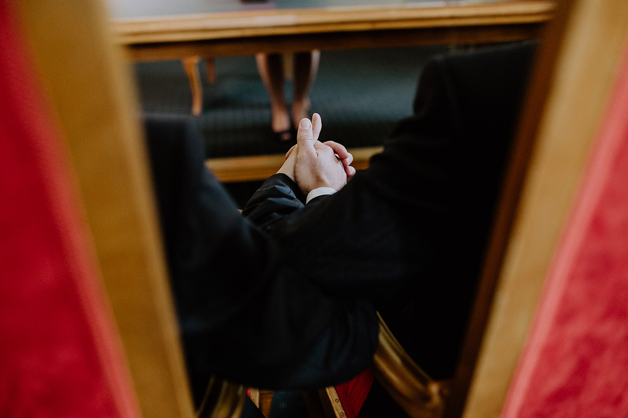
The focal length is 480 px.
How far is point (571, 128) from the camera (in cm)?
38.0
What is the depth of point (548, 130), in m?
0.379
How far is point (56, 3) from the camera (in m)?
0.329
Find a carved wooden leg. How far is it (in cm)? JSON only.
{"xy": [194, 82], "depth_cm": 227.0}
